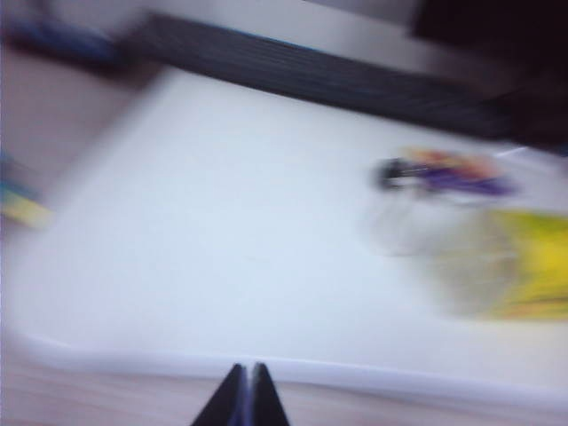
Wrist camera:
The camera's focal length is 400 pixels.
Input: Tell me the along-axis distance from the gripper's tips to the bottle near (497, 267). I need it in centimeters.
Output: 11.5
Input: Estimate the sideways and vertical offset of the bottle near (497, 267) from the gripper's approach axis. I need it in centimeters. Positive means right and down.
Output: [+12.0, +5.3]
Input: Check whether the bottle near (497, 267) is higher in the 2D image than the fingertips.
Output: yes
